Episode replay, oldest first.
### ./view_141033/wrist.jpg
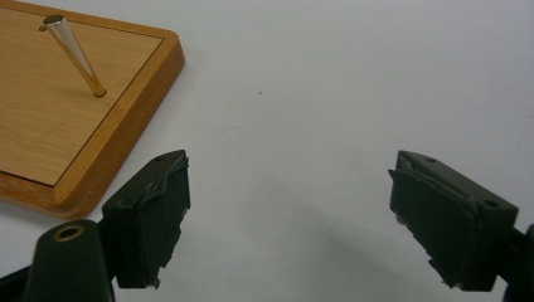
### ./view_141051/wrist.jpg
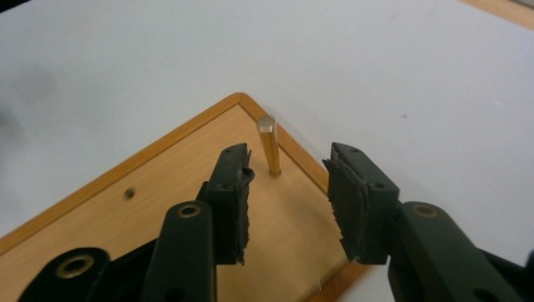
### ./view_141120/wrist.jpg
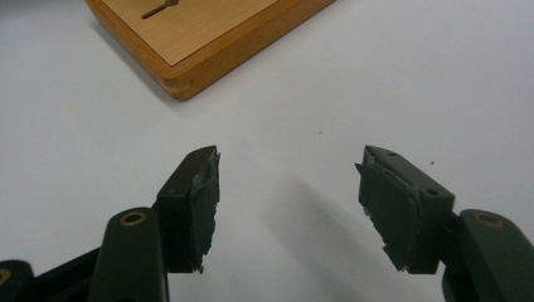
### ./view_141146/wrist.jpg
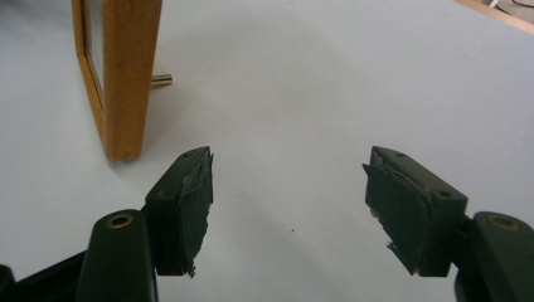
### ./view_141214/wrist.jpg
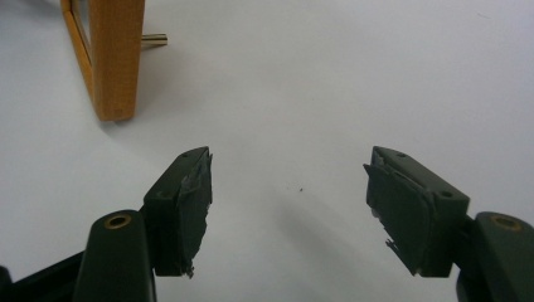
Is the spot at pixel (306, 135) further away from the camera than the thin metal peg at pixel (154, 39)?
No

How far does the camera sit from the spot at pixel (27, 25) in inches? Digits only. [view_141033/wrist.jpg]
6.8

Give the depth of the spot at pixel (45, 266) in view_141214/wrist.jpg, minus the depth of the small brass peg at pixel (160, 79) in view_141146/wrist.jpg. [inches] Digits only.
-3.7

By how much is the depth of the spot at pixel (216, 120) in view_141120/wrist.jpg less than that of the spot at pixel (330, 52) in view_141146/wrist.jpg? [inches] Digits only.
3.7

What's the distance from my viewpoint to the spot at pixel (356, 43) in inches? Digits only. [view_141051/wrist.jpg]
8.5

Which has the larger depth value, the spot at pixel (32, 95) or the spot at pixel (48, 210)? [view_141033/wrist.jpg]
spot at pixel (32, 95)

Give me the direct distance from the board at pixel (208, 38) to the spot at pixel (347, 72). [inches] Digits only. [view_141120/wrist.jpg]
3.5

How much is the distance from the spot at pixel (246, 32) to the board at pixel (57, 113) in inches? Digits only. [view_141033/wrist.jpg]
5.3

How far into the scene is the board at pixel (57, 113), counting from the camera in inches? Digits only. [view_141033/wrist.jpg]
5.4

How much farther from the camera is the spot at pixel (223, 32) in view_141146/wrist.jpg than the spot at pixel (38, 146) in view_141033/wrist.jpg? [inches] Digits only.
5.5

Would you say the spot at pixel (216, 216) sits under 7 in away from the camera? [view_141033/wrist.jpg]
Yes

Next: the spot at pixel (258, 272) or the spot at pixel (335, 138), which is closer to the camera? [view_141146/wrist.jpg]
spot at pixel (258, 272)

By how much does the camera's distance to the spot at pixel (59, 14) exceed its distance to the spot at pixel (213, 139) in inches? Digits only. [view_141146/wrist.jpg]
2.9

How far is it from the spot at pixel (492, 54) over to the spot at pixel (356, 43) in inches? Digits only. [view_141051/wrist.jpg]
3.8

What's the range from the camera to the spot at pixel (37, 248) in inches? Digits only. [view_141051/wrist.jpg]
6.1

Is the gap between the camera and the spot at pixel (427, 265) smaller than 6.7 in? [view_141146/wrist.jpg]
Yes

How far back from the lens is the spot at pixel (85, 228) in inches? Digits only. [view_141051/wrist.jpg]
6.2

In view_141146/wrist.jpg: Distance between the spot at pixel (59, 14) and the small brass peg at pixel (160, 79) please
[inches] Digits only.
6.0

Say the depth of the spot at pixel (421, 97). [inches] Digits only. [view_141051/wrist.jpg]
7.3

